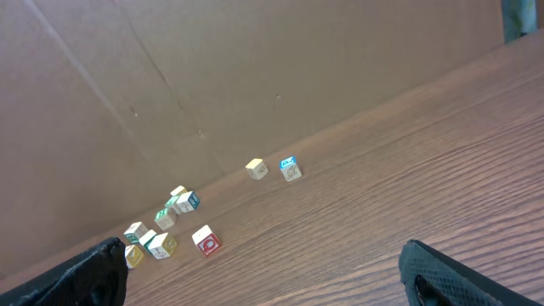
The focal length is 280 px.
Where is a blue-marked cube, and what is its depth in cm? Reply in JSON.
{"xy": [290, 169], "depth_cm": 49.4}
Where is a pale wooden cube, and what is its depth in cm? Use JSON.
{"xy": [163, 245], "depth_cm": 46.8}
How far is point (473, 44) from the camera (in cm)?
56.8
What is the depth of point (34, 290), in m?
0.059
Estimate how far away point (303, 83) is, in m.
0.587
